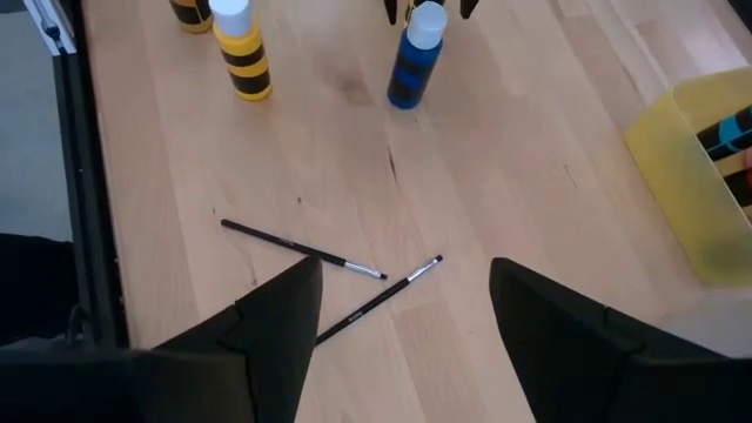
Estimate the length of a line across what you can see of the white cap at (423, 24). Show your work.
True size ≈ 2.4 cm
Edge pixels: (410, 20), (442, 30)
Size in the image = sqrt((442 - 410)^2 + (30 - 20)^2) = 34 px
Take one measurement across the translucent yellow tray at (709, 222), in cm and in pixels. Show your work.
True size ≈ 15.8 cm
Edge pixels: (688, 81), (688, 256)
Size in the image = 256 - 81 = 175 px
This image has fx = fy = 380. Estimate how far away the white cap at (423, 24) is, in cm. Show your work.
Depth = focal length * true size / size in the image = 380 * 2.4 / 34 = 26.8 cm
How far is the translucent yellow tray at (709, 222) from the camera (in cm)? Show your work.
Depth = focal length * true size / size in the image = 380 * 15.8 / 175 = 34.3 cm
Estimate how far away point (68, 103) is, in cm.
32.6
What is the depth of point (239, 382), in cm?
5.5
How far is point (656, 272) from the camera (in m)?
0.344
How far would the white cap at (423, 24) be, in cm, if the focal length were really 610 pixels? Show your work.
Depth = focal length * true size / size in the image = 610 * 2.4 / 34 = 43.1 cm
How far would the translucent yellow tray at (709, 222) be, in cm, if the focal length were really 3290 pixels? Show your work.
Depth = focal length * true size / size in the image = 3290 * 15.8 / 175 = 297.0 cm
